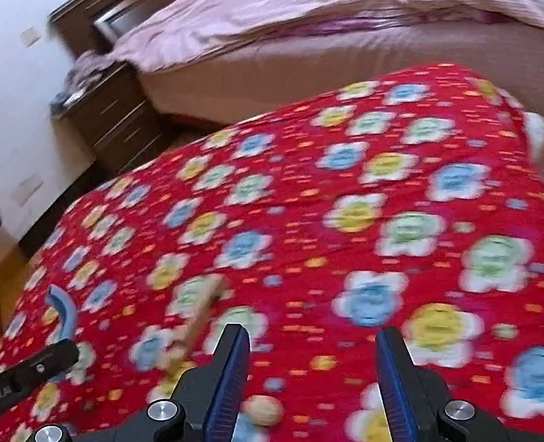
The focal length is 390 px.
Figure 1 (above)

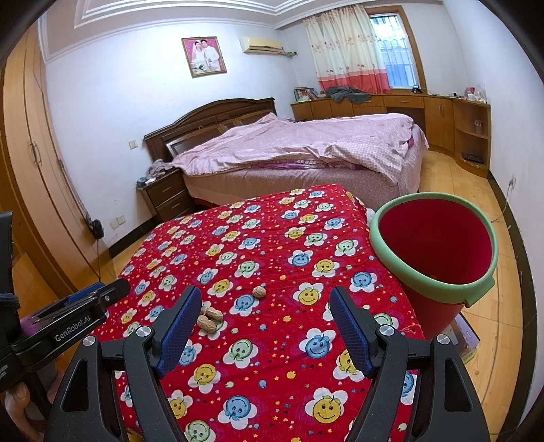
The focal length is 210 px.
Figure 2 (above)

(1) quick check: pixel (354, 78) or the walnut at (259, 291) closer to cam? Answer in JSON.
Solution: {"result": "walnut at (259, 291)"}
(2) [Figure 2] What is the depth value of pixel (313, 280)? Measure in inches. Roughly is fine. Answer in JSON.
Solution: {"result_in": 11}
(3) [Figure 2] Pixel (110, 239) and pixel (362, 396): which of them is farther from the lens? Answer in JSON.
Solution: {"result": "pixel (110, 239)"}
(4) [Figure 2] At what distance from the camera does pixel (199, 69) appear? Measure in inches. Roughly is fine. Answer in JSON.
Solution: {"result_in": 78}
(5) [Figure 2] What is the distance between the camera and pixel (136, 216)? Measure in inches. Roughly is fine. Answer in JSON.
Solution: {"result_in": 77}
